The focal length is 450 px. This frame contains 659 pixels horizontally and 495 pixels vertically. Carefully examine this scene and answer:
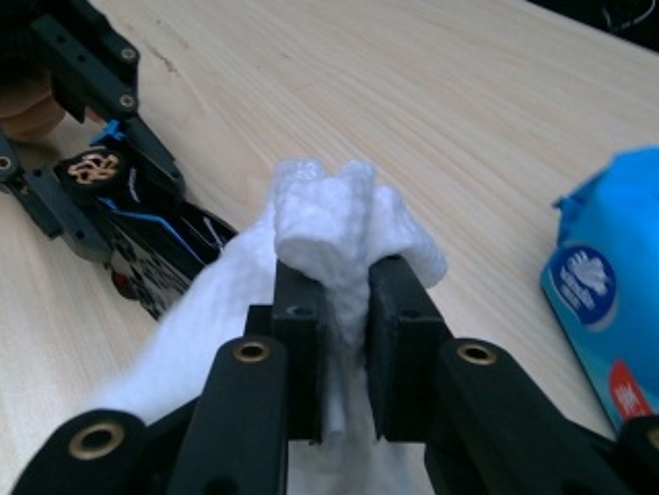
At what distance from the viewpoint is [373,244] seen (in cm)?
9.4

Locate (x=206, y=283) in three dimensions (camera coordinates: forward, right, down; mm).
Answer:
(97, -27, 8)

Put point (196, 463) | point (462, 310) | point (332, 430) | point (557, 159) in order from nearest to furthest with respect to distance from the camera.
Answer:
point (196, 463)
point (332, 430)
point (462, 310)
point (557, 159)

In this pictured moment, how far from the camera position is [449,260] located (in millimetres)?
219

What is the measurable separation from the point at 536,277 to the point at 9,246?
0.250m

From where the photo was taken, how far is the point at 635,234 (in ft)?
0.536

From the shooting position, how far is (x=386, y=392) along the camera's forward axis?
0.076 m

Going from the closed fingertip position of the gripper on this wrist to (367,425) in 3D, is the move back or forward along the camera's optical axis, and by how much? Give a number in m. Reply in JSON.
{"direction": "back", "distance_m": 0.028}

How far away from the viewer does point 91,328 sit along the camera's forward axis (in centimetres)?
17.8

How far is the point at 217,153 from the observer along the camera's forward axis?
258 mm

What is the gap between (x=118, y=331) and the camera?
0.585 ft

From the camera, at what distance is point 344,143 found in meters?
0.274

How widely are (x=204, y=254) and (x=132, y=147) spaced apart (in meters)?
0.058

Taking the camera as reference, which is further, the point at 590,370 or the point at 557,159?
the point at 557,159

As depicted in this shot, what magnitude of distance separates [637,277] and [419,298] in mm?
116

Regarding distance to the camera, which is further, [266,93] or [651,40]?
[651,40]

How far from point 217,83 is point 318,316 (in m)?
0.278

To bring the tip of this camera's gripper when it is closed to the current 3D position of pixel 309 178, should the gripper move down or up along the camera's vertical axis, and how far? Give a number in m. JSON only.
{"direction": "up", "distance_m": 0.021}

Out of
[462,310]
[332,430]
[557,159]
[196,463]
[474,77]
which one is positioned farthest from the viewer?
[474,77]

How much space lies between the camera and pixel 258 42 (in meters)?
0.354

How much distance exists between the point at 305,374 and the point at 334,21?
0.380 meters

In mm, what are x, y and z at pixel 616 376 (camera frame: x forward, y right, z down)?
(161, 98, 44)

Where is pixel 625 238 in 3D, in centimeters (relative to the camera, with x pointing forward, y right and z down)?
(16.4, 10.2, -0.3)

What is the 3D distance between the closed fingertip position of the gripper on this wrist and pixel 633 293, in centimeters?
11.0

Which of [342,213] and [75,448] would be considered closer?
[75,448]

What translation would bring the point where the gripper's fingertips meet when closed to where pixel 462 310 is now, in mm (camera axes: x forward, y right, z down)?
(88, 58, 21)

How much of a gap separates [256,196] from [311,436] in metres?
0.176
